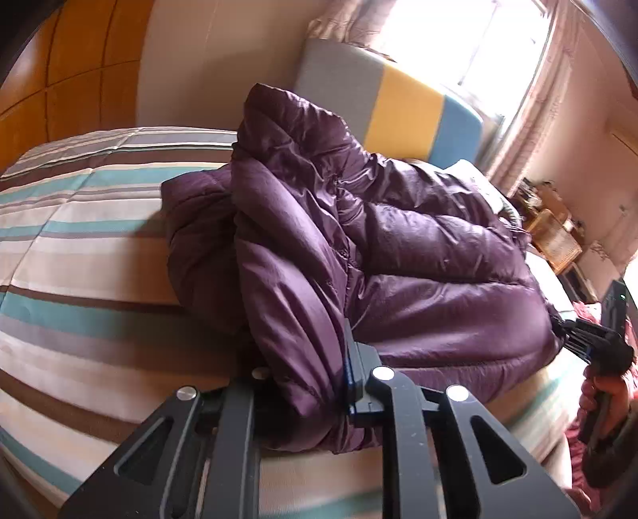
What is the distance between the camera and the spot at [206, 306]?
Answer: 11 cm
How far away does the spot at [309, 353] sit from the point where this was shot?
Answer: 8 cm
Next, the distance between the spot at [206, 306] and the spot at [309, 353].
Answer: 6 cm
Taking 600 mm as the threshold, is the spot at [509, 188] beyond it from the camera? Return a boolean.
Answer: true
